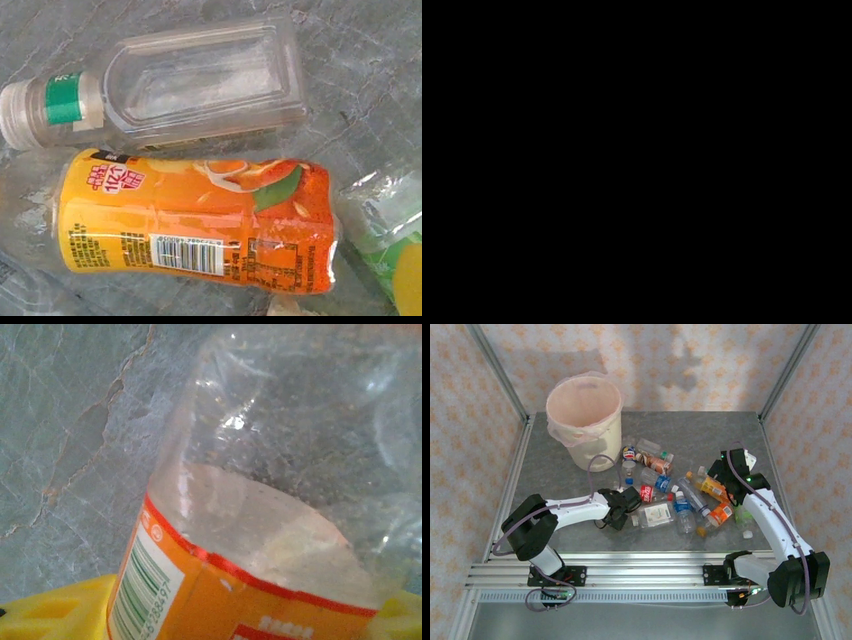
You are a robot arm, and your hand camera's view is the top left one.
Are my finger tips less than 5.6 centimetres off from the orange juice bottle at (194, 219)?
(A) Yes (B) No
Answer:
(B) No
